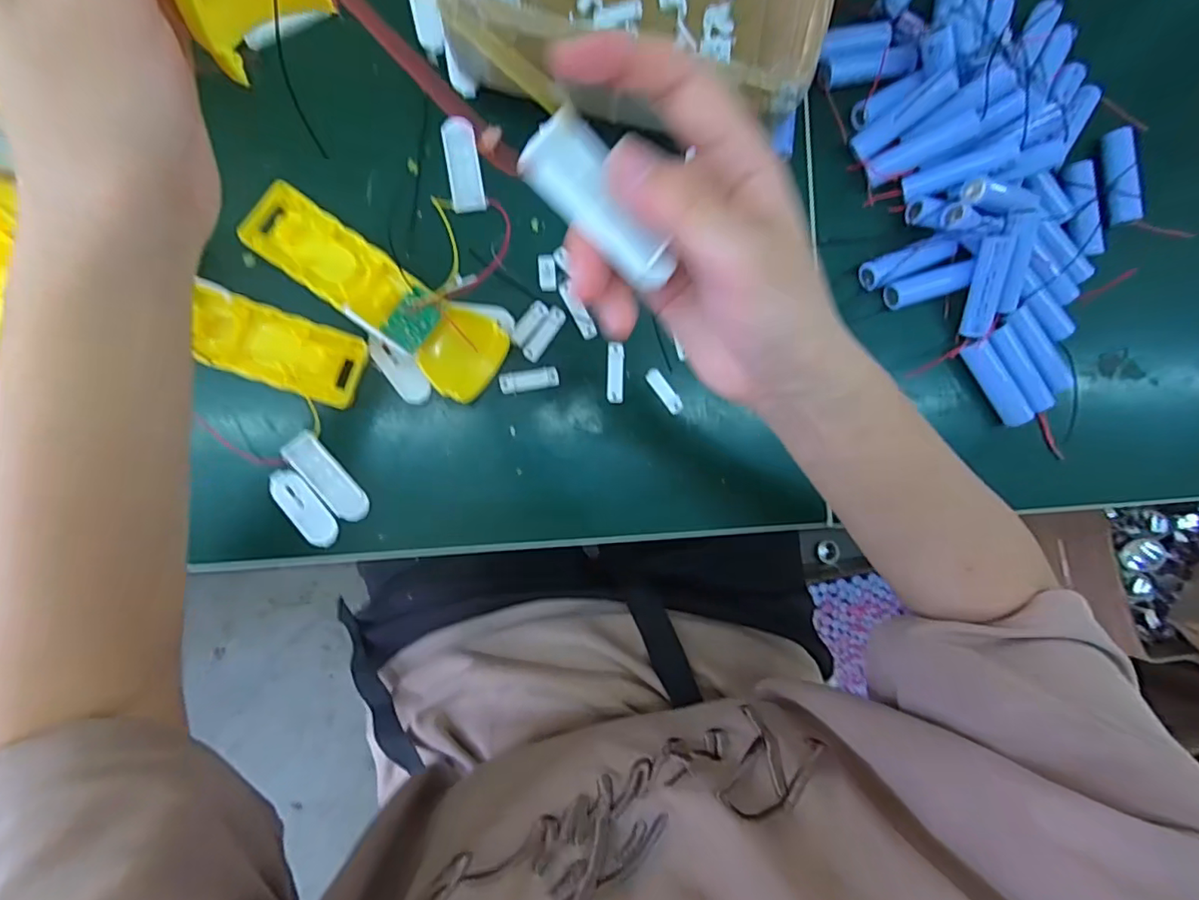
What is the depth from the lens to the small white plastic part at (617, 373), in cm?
36.6
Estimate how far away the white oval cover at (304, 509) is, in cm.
34.2
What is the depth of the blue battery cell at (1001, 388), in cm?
39.1
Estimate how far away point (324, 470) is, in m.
0.339
